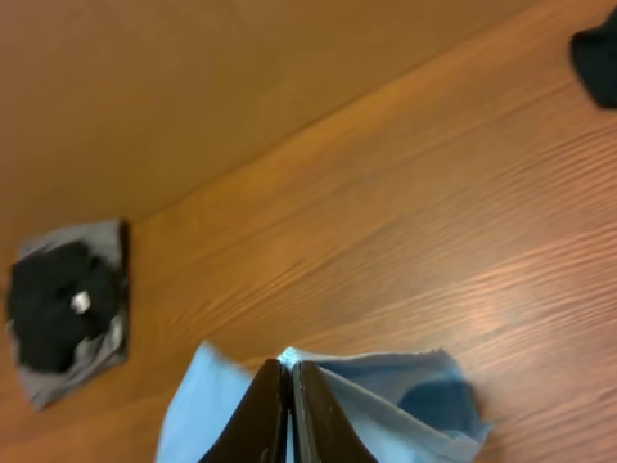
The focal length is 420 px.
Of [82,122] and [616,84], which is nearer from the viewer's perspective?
[616,84]

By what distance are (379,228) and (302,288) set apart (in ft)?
0.485

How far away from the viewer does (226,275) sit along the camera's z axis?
0.716 m

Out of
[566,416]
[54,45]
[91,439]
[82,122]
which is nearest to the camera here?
[566,416]

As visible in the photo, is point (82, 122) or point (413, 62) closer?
point (82, 122)

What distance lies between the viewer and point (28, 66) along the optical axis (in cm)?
53.9

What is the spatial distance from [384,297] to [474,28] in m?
0.461

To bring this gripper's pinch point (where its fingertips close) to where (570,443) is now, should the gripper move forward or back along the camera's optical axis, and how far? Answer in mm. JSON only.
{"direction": "forward", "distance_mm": 337}

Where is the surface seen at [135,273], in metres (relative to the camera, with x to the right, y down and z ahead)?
(-0.348, 0.084, 0.822)

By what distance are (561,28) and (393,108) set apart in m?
0.259

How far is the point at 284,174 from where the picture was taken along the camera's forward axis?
2.469 ft

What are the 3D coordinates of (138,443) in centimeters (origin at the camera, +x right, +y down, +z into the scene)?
(-27.6, 34.3, 65.9)

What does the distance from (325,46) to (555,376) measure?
533mm

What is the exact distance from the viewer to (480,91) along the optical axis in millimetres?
641

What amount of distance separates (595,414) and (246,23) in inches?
24.55

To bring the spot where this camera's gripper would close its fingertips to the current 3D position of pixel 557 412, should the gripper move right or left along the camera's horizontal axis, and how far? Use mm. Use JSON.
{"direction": "right", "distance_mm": 265}

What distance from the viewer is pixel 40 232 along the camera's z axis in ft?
2.712

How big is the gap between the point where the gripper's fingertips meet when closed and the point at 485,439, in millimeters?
460

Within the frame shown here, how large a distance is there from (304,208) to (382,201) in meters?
0.134

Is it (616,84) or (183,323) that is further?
(183,323)

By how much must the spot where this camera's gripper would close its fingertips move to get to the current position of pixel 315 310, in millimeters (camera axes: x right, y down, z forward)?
(15, 82, 521)

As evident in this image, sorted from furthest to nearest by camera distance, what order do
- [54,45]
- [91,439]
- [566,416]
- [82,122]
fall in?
[91,439], [82,122], [54,45], [566,416]

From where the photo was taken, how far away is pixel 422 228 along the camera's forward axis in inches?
23.46

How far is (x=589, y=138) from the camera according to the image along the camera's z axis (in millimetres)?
544

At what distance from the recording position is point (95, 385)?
74.9cm

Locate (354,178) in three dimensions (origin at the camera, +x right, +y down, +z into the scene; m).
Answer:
(0.073, -0.086, 0.681)

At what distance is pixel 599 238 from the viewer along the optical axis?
1.622ft
